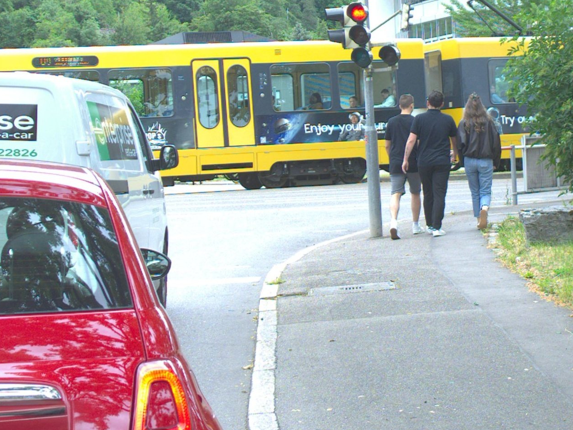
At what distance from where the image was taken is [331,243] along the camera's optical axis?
68.1 feet

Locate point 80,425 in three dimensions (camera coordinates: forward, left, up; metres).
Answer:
(4.15, 0.55, -0.56)

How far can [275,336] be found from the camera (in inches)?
447

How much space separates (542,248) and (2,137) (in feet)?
25.9

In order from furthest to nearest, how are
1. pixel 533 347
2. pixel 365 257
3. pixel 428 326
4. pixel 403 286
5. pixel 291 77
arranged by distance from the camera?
pixel 291 77 > pixel 365 257 > pixel 403 286 > pixel 428 326 > pixel 533 347

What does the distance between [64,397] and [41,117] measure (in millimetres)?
5103

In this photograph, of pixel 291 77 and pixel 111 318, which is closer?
pixel 111 318

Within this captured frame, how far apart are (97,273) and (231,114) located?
110 ft

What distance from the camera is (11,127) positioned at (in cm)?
914

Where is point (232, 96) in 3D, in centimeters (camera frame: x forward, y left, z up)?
(3820, 134, 288)

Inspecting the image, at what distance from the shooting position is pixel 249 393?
946cm

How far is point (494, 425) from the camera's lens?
7.83 meters

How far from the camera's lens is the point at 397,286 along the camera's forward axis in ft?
45.2

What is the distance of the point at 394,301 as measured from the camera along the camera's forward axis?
1279cm

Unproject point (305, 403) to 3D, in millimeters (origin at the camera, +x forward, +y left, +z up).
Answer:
(8669, -106, -1041)

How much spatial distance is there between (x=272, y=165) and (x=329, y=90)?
222cm

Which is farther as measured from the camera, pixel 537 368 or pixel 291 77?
pixel 291 77

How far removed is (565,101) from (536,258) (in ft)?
13.7

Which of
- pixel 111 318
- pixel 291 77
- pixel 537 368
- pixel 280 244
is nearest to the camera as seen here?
pixel 111 318

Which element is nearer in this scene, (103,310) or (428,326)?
(103,310)

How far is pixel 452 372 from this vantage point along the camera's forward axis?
30.6 ft

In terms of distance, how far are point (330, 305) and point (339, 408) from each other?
4.21m

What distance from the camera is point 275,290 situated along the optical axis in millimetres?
15008
